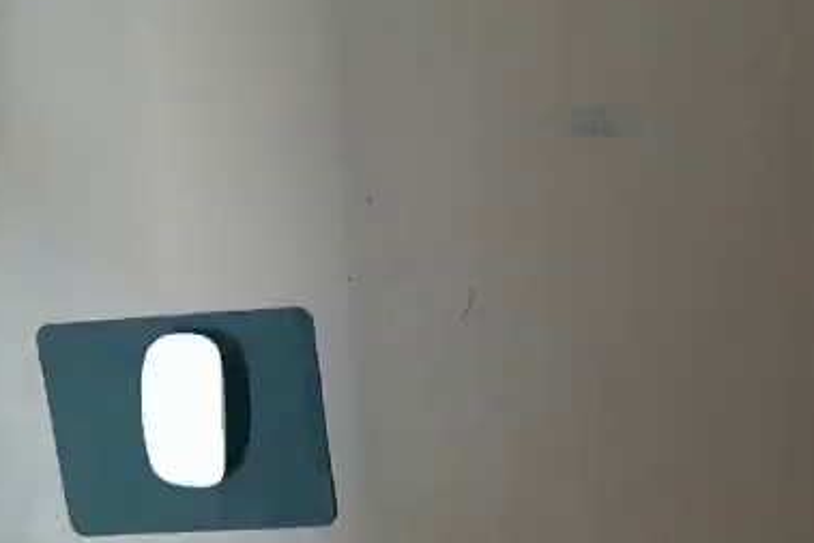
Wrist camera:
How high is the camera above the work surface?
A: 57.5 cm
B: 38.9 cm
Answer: A
